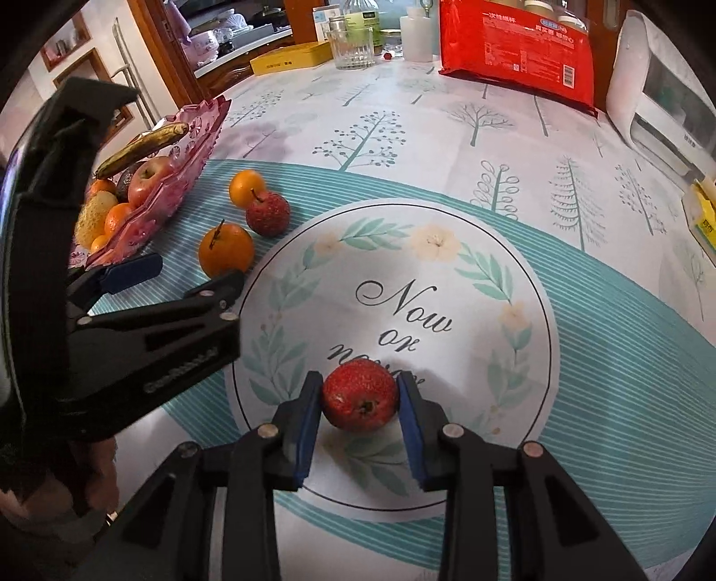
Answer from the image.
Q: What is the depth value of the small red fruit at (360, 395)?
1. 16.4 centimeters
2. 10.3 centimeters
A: 2.
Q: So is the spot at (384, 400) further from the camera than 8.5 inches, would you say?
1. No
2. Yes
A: 1.
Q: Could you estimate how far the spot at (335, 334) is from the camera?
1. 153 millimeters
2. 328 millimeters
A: 1.
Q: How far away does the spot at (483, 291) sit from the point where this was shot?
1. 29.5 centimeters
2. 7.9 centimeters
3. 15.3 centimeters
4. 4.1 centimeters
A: 3.
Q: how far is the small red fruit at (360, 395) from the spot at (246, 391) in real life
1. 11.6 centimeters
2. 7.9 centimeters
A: 2.
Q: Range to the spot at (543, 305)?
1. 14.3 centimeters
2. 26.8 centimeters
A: 1.
